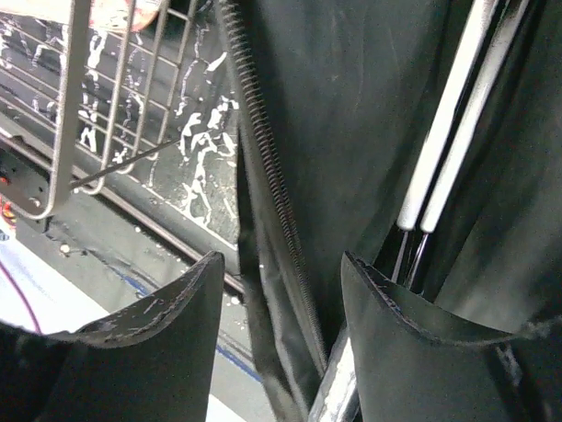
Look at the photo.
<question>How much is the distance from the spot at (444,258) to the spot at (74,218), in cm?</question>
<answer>about 34.9cm</answer>
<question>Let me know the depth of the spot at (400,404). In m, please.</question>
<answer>about 0.073m</answer>
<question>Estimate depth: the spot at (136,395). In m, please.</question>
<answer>about 0.062m</answer>
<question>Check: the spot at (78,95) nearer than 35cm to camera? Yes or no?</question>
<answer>yes</answer>
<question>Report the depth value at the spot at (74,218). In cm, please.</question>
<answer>about 36.8cm</answer>
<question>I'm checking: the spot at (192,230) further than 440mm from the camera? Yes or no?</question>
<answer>no</answer>
